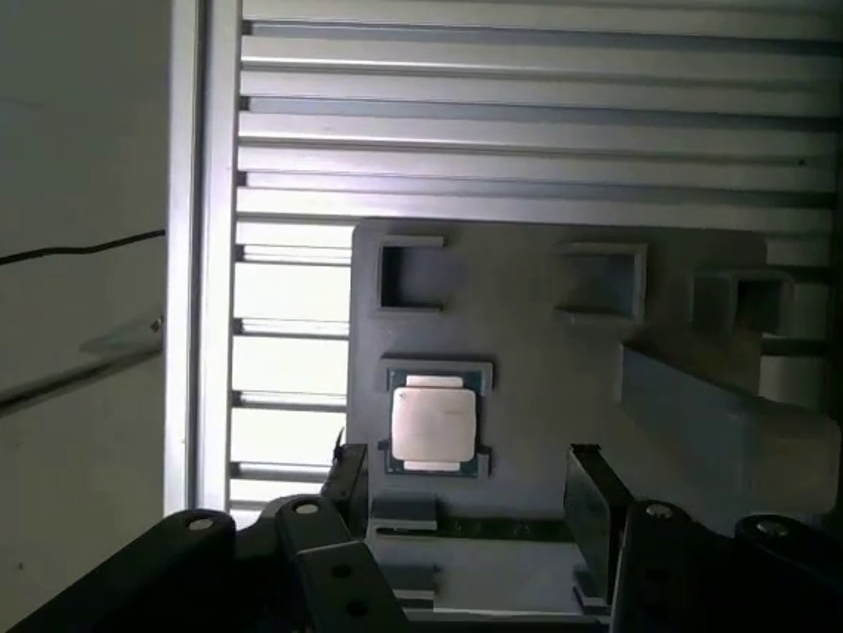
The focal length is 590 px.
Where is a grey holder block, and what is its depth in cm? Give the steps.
Location: (741, 299)
Edge pixels: (692, 303), (791, 303)
Apparent size = 791 - 692 = 99 px
Real size ≈ 4.5 cm
Distance from the camera = focal length × real size / apparent size = 590 × 4.5 / 99 = 26.8 cm
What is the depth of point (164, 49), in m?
1.150
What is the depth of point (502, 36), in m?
0.306
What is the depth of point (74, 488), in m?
1.182
